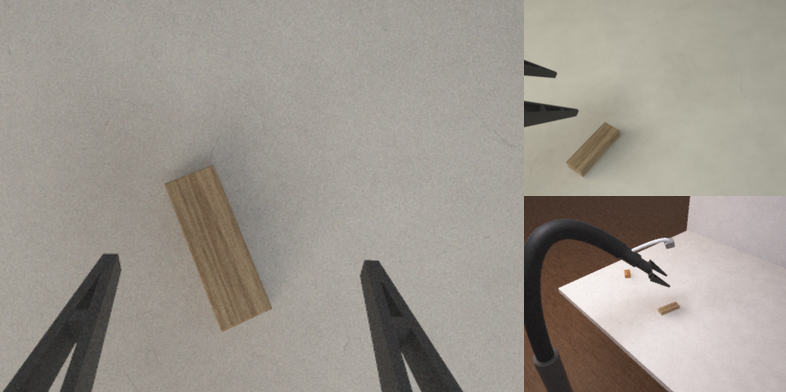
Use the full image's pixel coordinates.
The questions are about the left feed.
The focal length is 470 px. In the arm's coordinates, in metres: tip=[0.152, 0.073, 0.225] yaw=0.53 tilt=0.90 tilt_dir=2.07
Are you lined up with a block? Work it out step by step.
Block: pixel (217, 248)
Going straight down, the gripper lands at: (232, 266)
Gap right in the picture ~ -0.009 m
Gap up in the picture ~ 0.010 m
Picture right, in the arm's axes = (cos(yaw), sin(yaw)) = (cos(0.53), sin(0.53)) = (0.863, 0.506)
Picture up, in the arm's axes = (-sin(yaw), cos(yaw)) = (-0.506, 0.863)
Move = gap right * picture right + gap up * picture up = -0.009 * (0.863, 0.506) + 0.010 * (-0.506, 0.863) = (-0.013, 0.004) m
Goal = tip + move = (0.152, 0.073) + (-0.013, 0.004) = (0.139, 0.077) m
Distance to move = sqrt((-0.013)**2 + 0.004**2) = 0.014 m
Lined up (within 0.02 m)? 0.014 < 0.02, so yes
